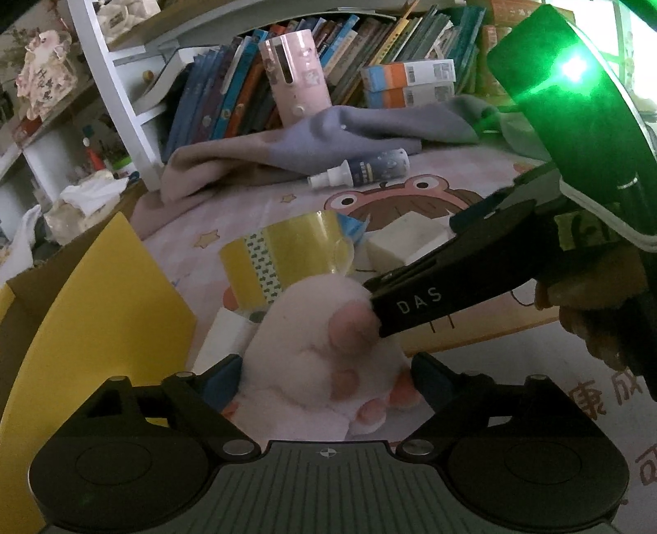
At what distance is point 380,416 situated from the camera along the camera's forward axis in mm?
135

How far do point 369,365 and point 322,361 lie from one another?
0.020m

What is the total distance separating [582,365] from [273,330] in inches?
7.38

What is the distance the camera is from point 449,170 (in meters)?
0.330

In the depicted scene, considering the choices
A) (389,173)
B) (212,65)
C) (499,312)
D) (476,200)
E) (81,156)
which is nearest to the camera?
(499,312)

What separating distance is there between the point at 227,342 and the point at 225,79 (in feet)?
1.599

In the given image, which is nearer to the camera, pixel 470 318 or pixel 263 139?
pixel 470 318

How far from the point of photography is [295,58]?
1.125 feet

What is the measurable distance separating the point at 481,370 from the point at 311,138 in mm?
318

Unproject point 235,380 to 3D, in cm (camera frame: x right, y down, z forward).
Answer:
(-4.2, 4.3, 12.7)

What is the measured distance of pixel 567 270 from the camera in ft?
0.284

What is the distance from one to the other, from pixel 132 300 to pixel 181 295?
0.359 feet

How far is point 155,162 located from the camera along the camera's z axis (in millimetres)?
458

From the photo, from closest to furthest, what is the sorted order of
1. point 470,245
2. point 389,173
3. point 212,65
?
point 470,245 → point 389,173 → point 212,65

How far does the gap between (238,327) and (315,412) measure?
0.213 feet

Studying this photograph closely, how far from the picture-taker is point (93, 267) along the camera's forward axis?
14.0 centimetres

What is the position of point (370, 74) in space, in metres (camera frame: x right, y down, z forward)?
(0.061, -0.313, 0.379)

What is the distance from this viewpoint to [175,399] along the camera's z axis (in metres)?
0.078

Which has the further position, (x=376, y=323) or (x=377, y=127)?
(x=377, y=127)

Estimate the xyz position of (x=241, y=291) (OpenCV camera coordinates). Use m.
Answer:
(-0.051, 0.005, 0.171)

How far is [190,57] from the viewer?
1.280 ft

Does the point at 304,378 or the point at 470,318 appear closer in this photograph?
the point at 304,378

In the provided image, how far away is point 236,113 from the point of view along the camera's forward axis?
0.471m
